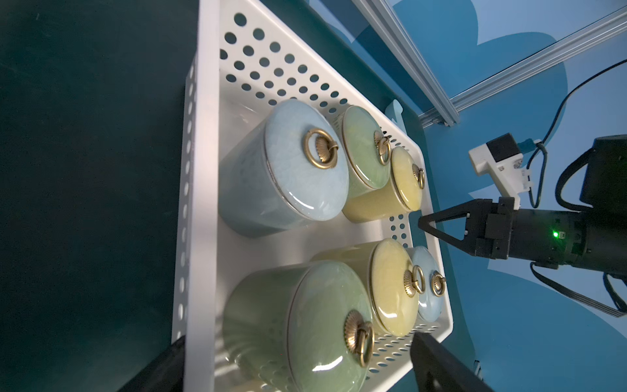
**Tell me which of the spot at pixel <208, 191> and the spot at pixel <554, 349> sits nearer to the lens.**
the spot at pixel <208, 191>

**Identify whichever of the spot at pixel <186, 84> and the spot at pixel <382, 231> lies farther from the camera.**
the spot at pixel <382, 231>

**Checking: how far is the spot at pixel <242, 252> from my camera right now?**
0.19m

**Which has more distance from the camera: the spot at pixel <189, 254> or the spot at pixel <100, 95>?**
the spot at pixel <100, 95>

